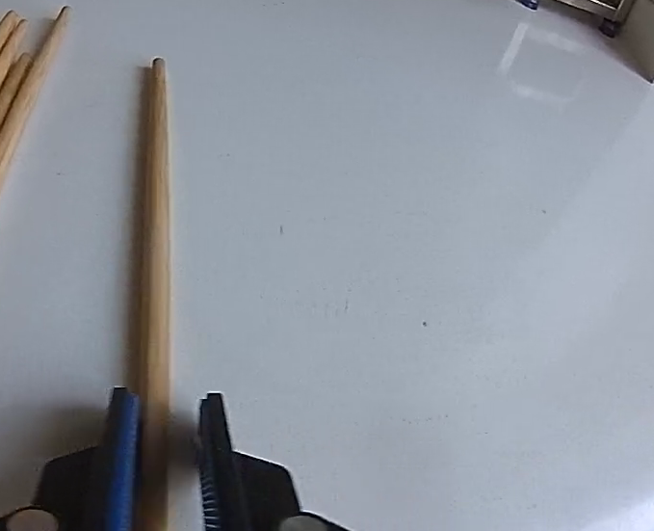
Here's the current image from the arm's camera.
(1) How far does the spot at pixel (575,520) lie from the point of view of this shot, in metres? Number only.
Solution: 0.140
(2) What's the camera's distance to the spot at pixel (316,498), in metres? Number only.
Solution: 0.125
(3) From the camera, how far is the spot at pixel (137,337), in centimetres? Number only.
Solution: 13.5
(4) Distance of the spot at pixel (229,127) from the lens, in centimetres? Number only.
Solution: 18.8
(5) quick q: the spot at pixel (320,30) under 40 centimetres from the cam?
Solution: Yes.
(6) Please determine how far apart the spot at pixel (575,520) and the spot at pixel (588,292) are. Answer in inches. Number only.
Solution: 3.1
